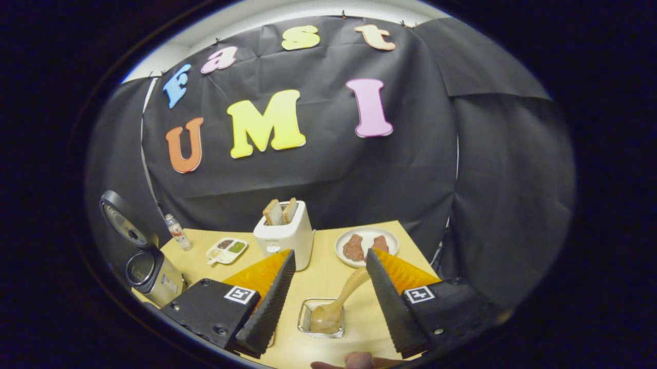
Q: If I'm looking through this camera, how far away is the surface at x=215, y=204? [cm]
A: 72.1 centimeters
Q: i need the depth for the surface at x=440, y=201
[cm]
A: 75.6 centimeters
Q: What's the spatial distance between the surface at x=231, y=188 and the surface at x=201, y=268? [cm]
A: 45.2 centimeters
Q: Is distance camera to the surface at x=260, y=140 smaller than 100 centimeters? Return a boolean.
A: True
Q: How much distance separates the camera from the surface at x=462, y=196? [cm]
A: 66.3 centimeters
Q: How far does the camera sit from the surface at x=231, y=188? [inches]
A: 27.9 inches
